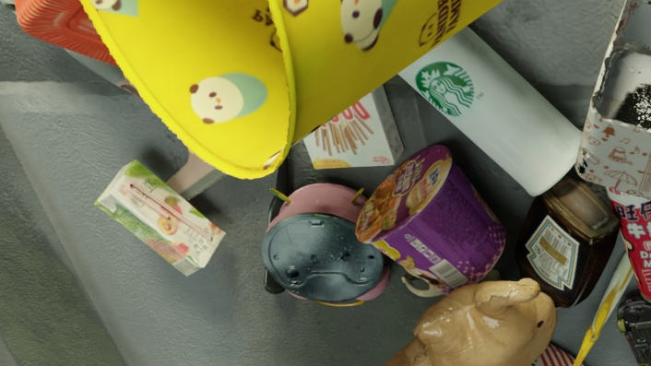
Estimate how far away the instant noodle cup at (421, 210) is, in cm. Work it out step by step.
Edges: (400, 164), (481, 280)
Actual size across the line of sight ≈ 12.6 cm
Size in pixels = √((481 - 400)² + (280 - 164)²) = 141 px
Focal length ≈ 850 px
Depth = focal length × actual size / size in pixels = 850 × 12.6 / 141 = 76.0 cm
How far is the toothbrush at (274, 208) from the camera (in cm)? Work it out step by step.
Edges: (284, 160), (273, 294)
Actual size across the line of sight ≈ 13.6 cm
Size in pixels = √((284 - 273)² + (294 - 160)²) = 134 px
Depth = focal length × actual size / size in pixels = 850 × 13.6 / 134 = 86.3 cm
